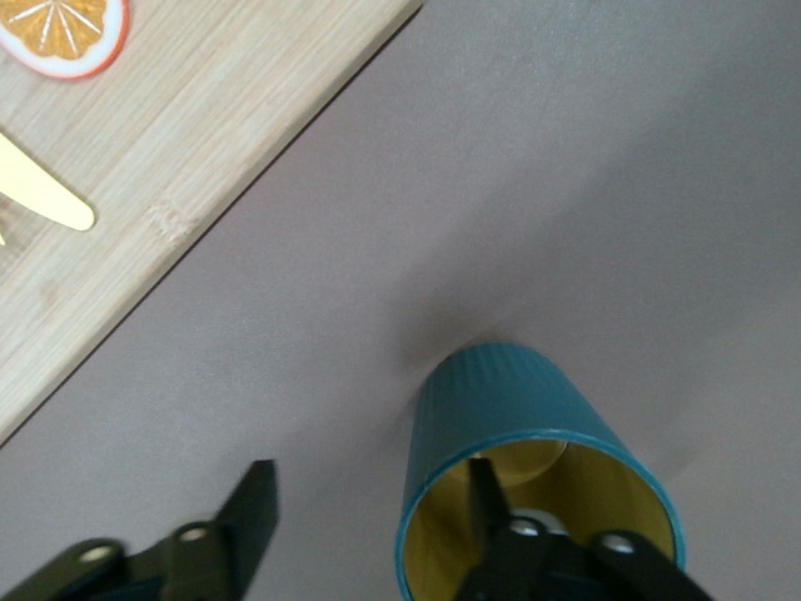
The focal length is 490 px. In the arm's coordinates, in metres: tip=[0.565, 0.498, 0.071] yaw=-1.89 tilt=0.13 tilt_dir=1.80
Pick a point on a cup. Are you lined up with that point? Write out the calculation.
Cup: at (501, 413)
Where the gripper would land: (395, 400)
Gap right in the image ≈ 0.042 m
Gap up in the image ≈ 0.028 m (as if seen from straight overhead; perspective puts the point's pixel below the landing spot)
Image right, in the arm's axes = (cos(yaw), sin(yaw)) = (cos(-1.89), sin(-1.89)) = (-0.314, -0.949)
Image up, in the arm's axes = (-sin(yaw), cos(yaw)) = (0.949, -0.314)
Move = gap right × image right + gap up × image up = 0.042 × (-0.314, -0.949) + 0.028 × (0.949, -0.314) = (0.013, -0.049) m
Target = tip + move = (0.565, 0.498) + (0.013, -0.049) = (0.578, 0.449) m
Distance to move = √(0.013² + (-0.049)²) = 0.051 m
Lined up (within 0.02 m)? 0.051 ≥ 0.02, so no
